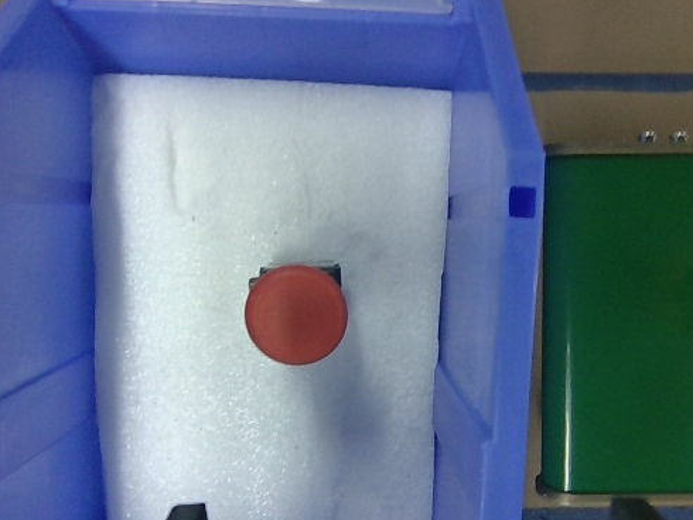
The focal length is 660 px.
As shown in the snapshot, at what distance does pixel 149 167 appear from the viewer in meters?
0.313

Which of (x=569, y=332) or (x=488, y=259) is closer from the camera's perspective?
(x=488, y=259)

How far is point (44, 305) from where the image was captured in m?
0.275

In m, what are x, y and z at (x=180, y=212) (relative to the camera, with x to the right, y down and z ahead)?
(-0.079, -0.022, 0.314)

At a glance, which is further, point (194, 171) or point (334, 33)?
point (194, 171)

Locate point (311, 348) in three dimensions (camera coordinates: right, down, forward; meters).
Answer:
(-0.013, 0.033, 0.241)

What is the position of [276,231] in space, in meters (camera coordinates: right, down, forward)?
(-0.033, -0.014, 0.314)

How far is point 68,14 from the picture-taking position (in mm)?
278

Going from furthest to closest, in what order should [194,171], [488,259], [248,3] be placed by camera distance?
[194,171], [248,3], [488,259]

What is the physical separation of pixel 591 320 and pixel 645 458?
0.216ft

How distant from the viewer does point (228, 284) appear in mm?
315

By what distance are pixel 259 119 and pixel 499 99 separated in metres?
0.126

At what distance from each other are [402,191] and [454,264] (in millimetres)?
47

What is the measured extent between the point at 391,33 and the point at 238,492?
0.744 feet

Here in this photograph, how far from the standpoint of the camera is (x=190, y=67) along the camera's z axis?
0.310m

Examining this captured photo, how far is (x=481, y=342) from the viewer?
0.235 meters

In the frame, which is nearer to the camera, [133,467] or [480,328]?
[480,328]

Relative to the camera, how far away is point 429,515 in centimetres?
32.3

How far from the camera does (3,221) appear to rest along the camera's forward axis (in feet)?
0.797

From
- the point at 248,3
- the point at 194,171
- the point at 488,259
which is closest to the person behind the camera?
the point at 488,259

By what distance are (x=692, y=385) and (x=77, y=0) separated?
1.005ft

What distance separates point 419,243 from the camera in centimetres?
31.4

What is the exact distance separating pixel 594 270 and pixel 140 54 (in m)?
0.223
